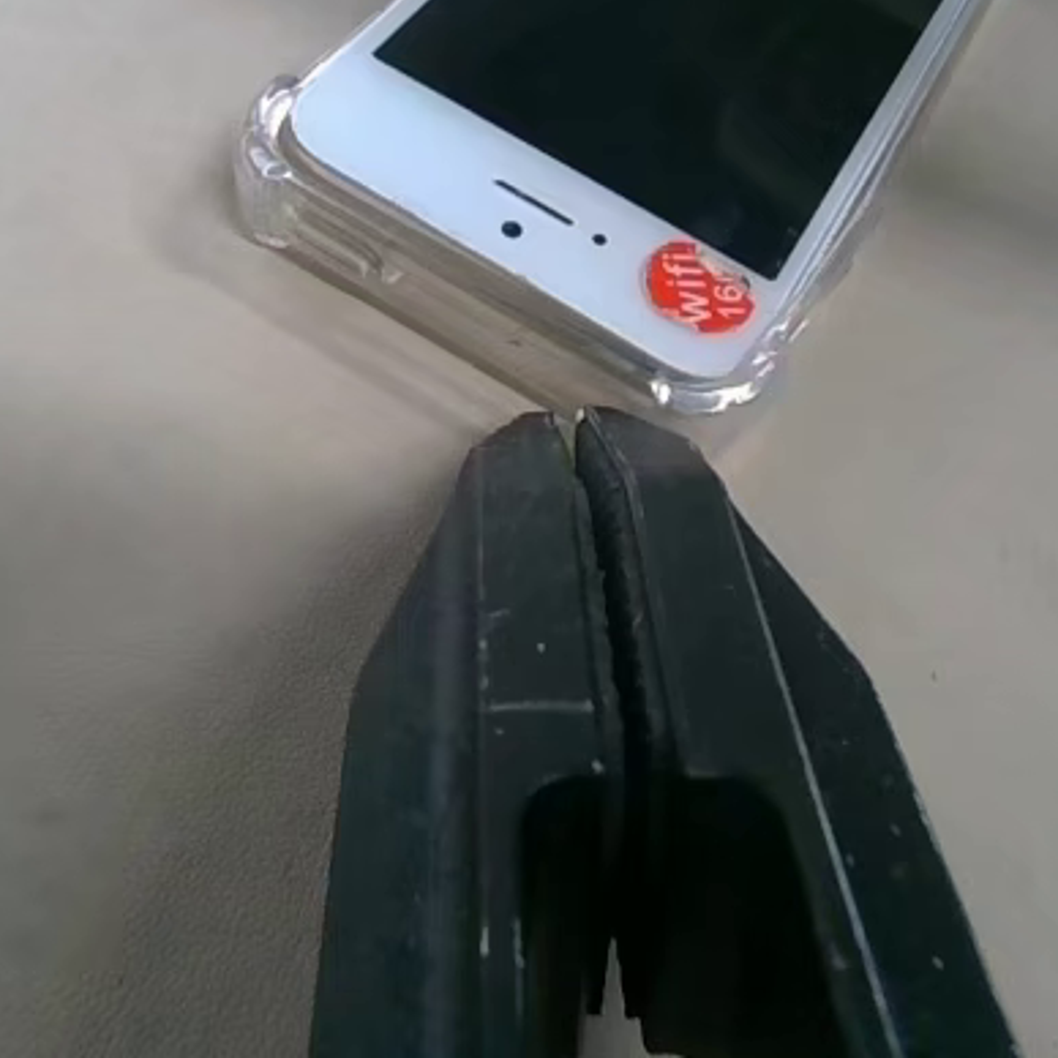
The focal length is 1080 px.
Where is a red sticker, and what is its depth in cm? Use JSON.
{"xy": [699, 293], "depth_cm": 10.7}
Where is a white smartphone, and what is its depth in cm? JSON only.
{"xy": [639, 96], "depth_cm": 12.0}
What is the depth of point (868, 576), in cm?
10.7
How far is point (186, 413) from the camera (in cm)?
10.4
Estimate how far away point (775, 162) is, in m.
0.12
